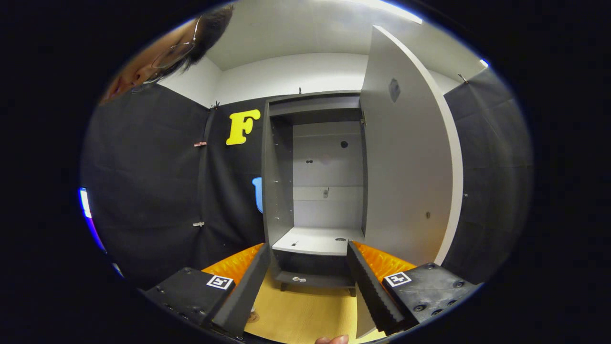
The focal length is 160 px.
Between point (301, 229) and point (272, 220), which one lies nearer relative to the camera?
point (272, 220)

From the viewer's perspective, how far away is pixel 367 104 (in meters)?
0.387

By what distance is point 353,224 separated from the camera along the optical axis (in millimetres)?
780

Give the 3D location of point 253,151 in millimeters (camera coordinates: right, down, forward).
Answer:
(-391, -204, 1061)

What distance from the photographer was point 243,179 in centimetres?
106.2

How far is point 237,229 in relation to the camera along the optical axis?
1.058m

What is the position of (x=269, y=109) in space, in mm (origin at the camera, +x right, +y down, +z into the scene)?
(-149, -303, 550)

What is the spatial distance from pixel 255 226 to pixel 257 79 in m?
1.493

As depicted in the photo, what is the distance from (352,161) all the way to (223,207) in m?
1.014

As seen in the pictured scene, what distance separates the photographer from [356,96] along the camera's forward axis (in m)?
0.472

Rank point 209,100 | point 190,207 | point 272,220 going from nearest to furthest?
point 272,220
point 190,207
point 209,100

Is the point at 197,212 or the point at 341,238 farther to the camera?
the point at 197,212

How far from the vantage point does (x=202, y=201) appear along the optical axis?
1027mm

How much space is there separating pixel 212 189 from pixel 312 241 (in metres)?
0.926

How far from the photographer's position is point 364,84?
355mm

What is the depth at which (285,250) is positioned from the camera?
1.721 ft

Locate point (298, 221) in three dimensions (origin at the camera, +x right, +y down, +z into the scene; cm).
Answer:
(-4.9, 29.5, 83.6)

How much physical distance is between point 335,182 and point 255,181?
1.880 feet

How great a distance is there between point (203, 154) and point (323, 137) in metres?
0.971

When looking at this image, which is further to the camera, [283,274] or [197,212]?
[197,212]

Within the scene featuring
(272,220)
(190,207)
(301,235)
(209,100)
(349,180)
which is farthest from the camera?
(209,100)

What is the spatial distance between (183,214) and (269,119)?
3.542 feet

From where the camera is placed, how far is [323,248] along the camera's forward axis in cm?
52.8
